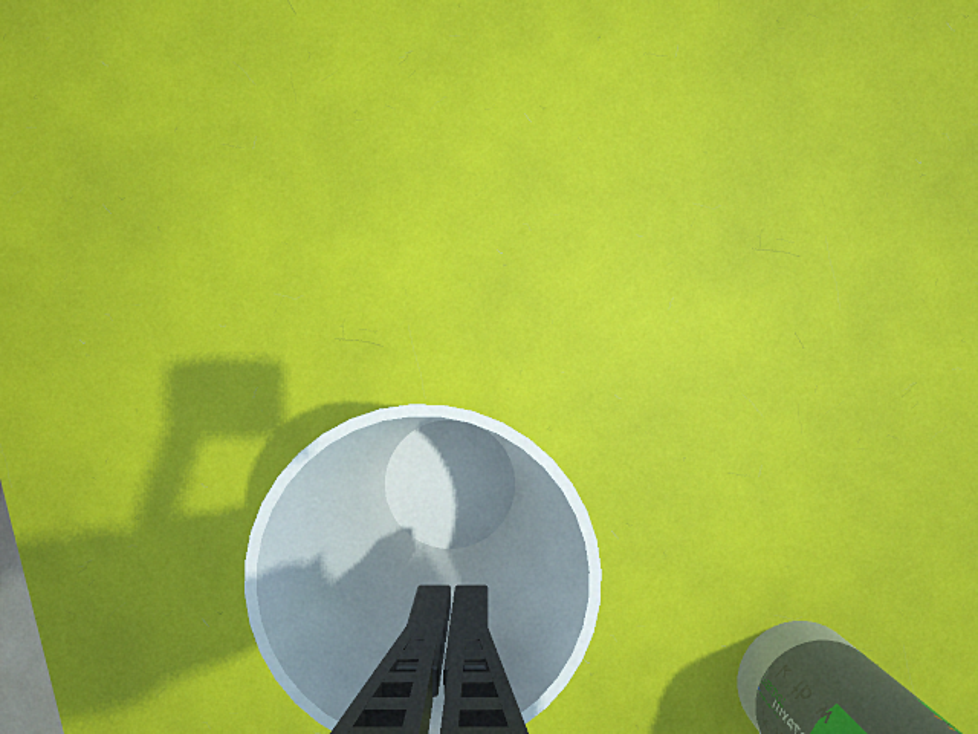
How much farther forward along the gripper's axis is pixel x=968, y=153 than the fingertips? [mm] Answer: 77 millimeters.
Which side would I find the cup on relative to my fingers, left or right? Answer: Left.
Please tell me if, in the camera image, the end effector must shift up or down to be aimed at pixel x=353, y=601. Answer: Down.
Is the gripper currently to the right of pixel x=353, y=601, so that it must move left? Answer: Yes.
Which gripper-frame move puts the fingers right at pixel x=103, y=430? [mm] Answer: Left: 162 millimeters, up: 36 millimeters and forward: 76 millimeters.
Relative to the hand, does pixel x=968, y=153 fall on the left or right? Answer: Right.
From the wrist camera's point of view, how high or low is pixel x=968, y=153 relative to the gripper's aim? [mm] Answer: Up: 159 millimeters.
